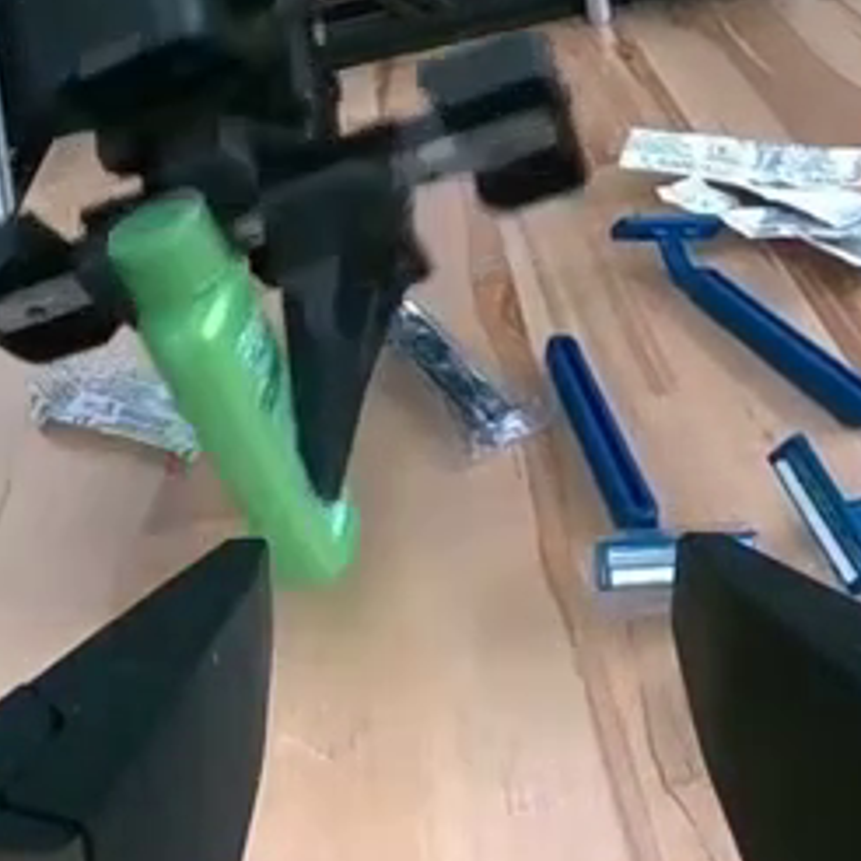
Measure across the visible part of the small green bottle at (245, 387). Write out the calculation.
Real span ≈ 2.6 cm
Endpoints: (182, 415), (285, 371)
Apparent span = √((285 - 182)² + (415 - 371)²) = 112 px
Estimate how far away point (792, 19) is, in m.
0.540
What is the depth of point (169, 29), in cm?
24.8
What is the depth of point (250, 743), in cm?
9.4
